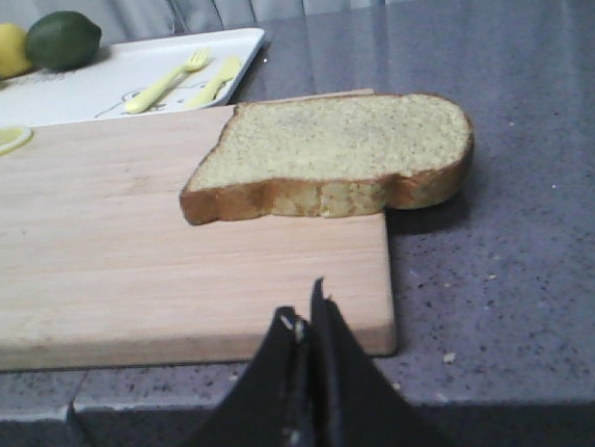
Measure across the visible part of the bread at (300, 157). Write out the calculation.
True span ~ 13.9 cm
Endpoints: (201, 163), (472, 149)
Span in the image = sqrt((472 - 201)**2 + (163 - 149)**2) = 271 px
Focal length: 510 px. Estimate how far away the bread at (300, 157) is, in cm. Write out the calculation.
Depth = focal length * true span / span in the image = 510 * 13.9 / 271 = 26.2 cm
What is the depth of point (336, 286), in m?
0.201
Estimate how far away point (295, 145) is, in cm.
28.0
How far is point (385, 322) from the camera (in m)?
0.184
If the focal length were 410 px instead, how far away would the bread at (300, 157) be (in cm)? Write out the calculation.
Depth = focal length * true span / span in the image = 410 * 13.9 / 271 = 21.0 cm
